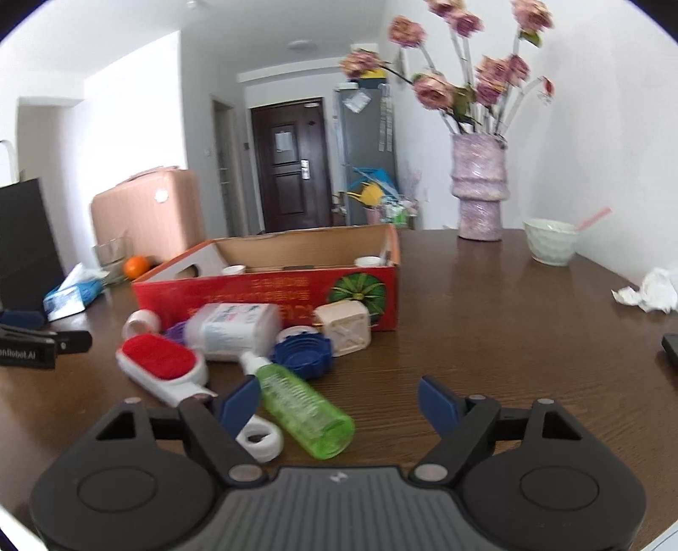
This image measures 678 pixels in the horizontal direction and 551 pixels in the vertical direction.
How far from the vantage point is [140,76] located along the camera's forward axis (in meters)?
2.004

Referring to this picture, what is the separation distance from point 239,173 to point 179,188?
143.35 inches

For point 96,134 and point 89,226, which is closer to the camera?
point 96,134

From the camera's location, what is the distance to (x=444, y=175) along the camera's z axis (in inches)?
58.87

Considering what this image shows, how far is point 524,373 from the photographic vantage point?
0.757 feet

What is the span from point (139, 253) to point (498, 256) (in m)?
0.809

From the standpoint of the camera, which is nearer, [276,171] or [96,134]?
[96,134]

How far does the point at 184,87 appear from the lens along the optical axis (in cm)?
220.6

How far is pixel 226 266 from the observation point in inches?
21.71

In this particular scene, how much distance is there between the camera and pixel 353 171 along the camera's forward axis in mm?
2910

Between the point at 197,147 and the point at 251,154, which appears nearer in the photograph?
the point at 197,147

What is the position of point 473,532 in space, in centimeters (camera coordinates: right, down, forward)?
(2.2, 3.7, 3.8)

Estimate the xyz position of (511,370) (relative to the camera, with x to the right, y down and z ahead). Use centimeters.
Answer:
(14.6, 5.5, 23.7)

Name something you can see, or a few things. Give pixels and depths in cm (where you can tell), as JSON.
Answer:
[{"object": "pale green bowl", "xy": [551, 240], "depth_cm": 43.8}, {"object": "pink vase", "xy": [479, 186], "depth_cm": 58.2}, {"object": "crumpled tissue", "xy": [653, 290]}, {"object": "lint brush", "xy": [163, 360], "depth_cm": 24.7}, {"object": "brown table", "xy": [487, 321], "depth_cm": 31.7}]

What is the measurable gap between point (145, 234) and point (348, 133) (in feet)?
8.850

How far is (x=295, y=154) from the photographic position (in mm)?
4404

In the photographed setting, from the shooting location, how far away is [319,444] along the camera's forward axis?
0.173 m

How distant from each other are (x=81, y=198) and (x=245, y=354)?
3.765m
